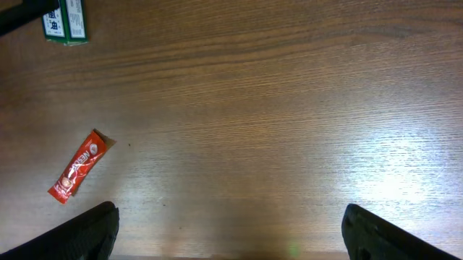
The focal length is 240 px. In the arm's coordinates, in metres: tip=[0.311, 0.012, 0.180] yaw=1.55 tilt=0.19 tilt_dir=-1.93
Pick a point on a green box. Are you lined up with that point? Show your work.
Green box: at (63, 22)
Where the gripper would land: (259, 101)
Error right in the picture ~ -0.212 m
Error up in the picture ~ 0.086 m
Picture right, in the arm's axes = (cos(yaw), sin(yaw)) = (cos(1.55), sin(1.55)) = (0.021, 1.000)
Picture up, in the arm's axes = (-sin(yaw), cos(yaw)) = (-1.000, 0.021)
Move = error right * picture right + error up * picture up = -0.212 * (0.021, 1.000) + 0.086 * (-1.000, 0.021) = (-0.090, -0.210) m
Target = tip + move = (0.311, 0.012) + (-0.090, -0.210) = (0.221, -0.198) m
Length of the move = sqrt((-0.090)**2 + (-0.210)**2) = 0.228 m
Lined up (within 0.02 m)? 0.228 >= 0.02, so no
